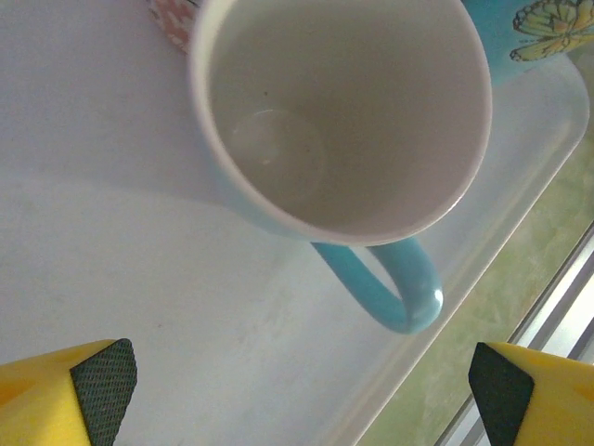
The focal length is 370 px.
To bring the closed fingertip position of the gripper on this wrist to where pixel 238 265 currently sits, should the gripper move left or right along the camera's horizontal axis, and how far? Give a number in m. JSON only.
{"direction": "left", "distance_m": 0.030}

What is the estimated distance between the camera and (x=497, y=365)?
0.268 feet

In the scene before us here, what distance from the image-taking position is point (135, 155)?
6.83 inches

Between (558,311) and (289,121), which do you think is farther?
(558,311)

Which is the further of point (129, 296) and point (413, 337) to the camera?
point (413, 337)

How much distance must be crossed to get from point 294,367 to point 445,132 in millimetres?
137

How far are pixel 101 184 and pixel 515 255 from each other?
0.242m

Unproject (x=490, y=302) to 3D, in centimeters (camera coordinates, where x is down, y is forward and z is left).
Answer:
(5.0, 22.6, -12.1)

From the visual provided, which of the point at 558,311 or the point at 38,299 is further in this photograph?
the point at 558,311

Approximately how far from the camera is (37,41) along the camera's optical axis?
0.164 m

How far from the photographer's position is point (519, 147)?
0.229 metres

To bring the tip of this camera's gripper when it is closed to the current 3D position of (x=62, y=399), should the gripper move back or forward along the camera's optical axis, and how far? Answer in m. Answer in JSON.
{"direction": "back", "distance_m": 0.028}

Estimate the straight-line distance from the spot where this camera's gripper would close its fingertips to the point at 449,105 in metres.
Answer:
0.081

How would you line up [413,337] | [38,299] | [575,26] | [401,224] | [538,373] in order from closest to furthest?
[538,373]
[401,224]
[575,26]
[38,299]
[413,337]

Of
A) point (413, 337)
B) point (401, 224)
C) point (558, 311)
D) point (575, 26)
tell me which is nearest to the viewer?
point (401, 224)

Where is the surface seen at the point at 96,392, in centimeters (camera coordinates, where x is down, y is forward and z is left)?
(3.7, 7.9, 4.4)

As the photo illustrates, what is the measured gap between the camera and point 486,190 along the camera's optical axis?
222 mm

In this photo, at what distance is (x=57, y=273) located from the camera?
0.163 meters

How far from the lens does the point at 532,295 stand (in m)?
0.235

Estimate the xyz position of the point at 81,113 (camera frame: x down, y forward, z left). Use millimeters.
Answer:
(-51, 168, 100)

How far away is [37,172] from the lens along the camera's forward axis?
0.534ft

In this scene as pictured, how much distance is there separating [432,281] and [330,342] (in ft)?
0.338

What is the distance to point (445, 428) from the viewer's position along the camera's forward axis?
0.706ft

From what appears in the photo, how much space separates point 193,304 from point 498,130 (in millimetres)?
208

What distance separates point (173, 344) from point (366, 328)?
10.1 centimetres

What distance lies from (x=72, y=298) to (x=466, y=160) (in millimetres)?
170

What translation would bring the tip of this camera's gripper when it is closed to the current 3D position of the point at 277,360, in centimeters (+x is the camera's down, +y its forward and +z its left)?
(4.1, 9.3, 1.1)
